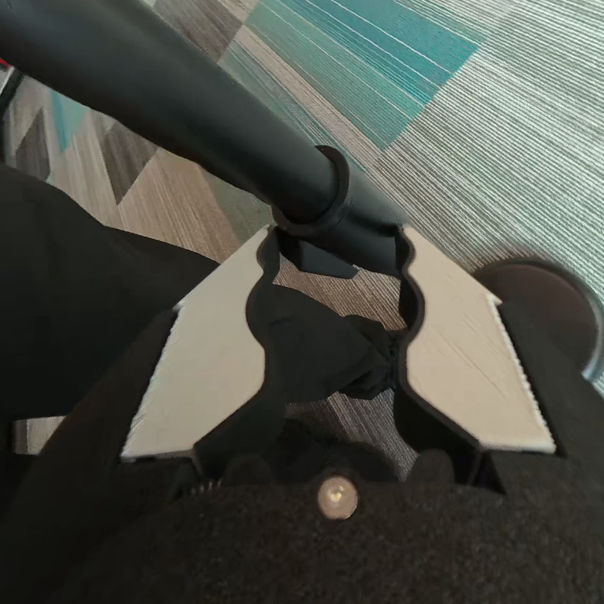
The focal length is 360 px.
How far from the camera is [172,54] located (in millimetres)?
74

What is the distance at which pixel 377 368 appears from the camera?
553mm

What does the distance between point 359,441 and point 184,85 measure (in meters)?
0.760

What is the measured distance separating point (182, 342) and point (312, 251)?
0.067 m

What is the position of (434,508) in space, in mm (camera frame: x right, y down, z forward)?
(19, 28, 52)

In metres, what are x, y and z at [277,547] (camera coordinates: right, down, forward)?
(-0.003, 0.031, 0.051)

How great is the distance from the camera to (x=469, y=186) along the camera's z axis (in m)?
0.671

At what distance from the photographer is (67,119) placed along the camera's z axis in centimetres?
234.6

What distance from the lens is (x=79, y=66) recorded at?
0.066 meters

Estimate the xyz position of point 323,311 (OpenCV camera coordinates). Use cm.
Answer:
(3.2, 1.1, 49.2)

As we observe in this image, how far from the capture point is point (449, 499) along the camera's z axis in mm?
53

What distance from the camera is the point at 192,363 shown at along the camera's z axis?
3.22 inches

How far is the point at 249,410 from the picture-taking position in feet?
0.235

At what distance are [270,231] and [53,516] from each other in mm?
91

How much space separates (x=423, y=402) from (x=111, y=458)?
55 mm

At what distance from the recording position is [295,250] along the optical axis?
0.138 meters
